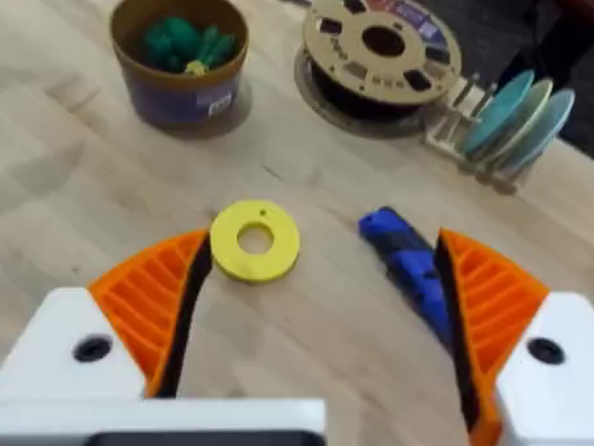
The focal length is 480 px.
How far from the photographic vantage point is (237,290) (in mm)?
466

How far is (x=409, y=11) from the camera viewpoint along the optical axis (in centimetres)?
61.7

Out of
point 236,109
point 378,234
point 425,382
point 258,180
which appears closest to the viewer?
point 425,382

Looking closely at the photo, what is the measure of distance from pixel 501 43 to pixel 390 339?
2220 millimetres

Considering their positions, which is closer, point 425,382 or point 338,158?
point 425,382

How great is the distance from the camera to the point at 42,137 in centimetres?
50.9

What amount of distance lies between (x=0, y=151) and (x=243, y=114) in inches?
10.10

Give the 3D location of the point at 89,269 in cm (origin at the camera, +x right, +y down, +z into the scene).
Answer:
(-19.3, 4.3, 45.2)

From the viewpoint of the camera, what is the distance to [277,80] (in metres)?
0.61

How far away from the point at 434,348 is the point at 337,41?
1.192 ft

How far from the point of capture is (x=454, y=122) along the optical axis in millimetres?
615

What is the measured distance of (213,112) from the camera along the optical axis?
20.43 inches

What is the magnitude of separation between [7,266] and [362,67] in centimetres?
41.8

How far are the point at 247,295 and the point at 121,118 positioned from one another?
9.83 inches

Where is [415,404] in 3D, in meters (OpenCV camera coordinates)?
(0.109, 0.168, 0.443)

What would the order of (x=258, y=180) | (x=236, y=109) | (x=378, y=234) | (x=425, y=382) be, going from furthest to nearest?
(x=236, y=109) > (x=258, y=180) > (x=378, y=234) > (x=425, y=382)

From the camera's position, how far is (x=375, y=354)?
45.9 cm

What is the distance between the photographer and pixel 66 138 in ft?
1.69

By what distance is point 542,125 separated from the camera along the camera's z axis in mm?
501

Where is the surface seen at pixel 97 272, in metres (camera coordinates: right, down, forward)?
(-0.186, 0.046, 0.452)

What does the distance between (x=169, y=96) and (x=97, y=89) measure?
13.0 centimetres

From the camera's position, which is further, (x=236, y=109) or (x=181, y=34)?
(x=236, y=109)
